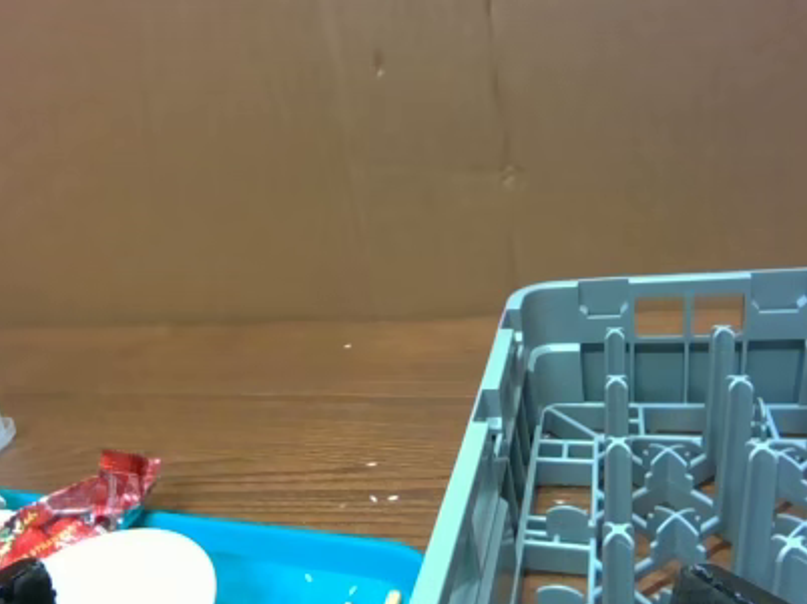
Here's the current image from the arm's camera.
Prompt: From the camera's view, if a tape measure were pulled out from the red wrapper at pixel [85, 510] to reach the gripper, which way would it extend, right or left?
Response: Right.

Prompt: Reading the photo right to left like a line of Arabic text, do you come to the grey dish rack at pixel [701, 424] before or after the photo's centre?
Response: Before.

